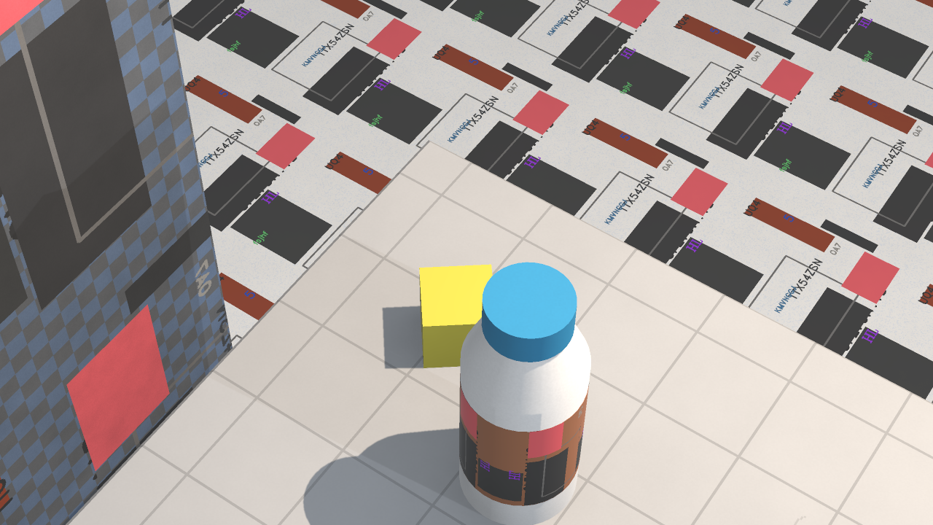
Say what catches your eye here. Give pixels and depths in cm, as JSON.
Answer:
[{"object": "bottle", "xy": [522, 397], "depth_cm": 52.5}]

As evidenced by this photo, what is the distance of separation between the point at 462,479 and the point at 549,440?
0.191ft

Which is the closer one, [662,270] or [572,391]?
[572,391]

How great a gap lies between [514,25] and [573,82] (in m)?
0.121

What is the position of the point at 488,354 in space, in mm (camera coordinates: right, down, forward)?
(7, 29, 524)

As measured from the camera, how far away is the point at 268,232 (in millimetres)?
1852

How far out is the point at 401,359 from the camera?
24.87 inches

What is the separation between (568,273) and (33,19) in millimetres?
252

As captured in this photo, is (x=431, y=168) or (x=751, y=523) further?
(x=431, y=168)

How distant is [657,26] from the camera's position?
2.061 metres

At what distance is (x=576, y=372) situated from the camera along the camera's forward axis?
0.530m

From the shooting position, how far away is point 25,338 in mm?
801

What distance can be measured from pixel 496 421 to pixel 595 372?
10.1cm

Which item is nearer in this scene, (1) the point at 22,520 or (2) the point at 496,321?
(2) the point at 496,321

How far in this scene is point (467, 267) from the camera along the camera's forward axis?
2.050ft

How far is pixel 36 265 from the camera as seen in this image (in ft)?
2.561

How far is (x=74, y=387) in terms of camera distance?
0.863 metres

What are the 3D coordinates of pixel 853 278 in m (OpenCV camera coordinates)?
(0.431, 0.017, 1.820)
